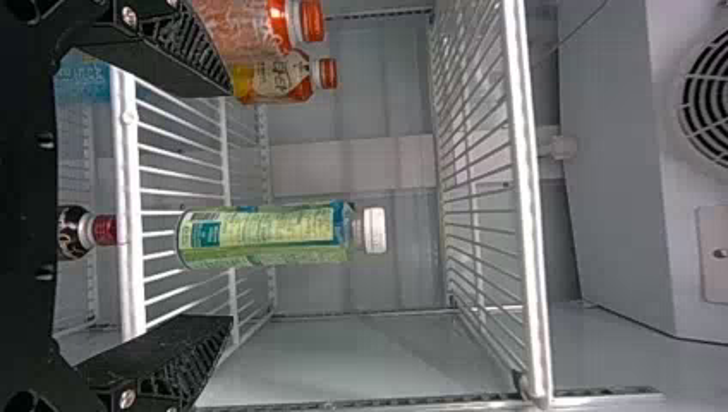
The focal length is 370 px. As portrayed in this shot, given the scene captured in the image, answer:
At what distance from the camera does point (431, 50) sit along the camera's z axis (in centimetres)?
59.4

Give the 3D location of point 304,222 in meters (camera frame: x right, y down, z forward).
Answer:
(-0.054, 0.015, 0.313)

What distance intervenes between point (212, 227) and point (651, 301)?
46.9 cm

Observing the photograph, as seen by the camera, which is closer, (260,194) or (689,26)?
(689,26)

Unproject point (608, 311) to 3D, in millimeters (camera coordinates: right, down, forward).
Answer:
(322, 145, 500)

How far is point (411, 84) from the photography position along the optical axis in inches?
24.25

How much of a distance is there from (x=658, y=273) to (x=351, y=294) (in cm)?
41.0

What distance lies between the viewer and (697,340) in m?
0.376

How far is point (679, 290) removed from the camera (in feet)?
1.247

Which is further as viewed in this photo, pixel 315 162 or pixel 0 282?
pixel 315 162

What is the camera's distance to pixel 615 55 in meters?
0.445

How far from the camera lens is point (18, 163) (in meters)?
0.078

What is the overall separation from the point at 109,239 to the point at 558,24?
698 mm

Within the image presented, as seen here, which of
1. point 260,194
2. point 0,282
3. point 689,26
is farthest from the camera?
point 260,194

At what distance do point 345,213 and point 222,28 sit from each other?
20.1cm

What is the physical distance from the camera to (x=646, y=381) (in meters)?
0.301

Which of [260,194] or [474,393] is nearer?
[474,393]

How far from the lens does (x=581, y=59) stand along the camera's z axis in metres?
0.518

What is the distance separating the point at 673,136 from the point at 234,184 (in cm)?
57.7

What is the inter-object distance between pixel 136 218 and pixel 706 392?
443mm

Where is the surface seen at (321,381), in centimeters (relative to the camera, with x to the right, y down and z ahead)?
(-4.4, 16.4, 34.3)

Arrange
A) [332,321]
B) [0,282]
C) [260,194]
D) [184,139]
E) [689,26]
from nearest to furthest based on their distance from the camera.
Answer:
[0,282]
[184,139]
[689,26]
[332,321]
[260,194]

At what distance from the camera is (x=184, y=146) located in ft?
2.033
